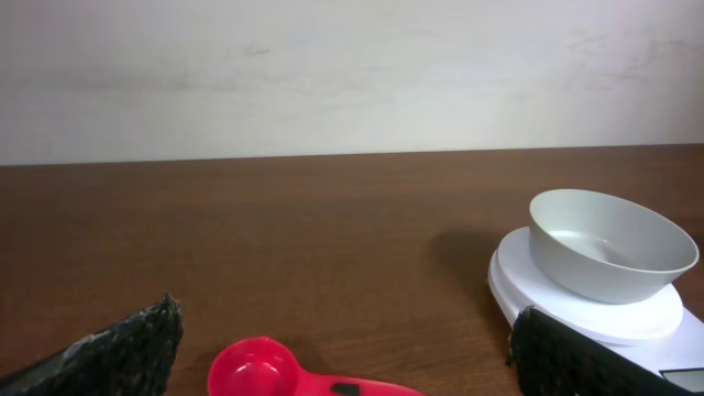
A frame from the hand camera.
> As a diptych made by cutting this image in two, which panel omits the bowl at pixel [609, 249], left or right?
Left
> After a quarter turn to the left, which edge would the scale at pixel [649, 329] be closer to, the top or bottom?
Top
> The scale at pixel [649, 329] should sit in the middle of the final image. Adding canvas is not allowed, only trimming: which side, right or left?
Left
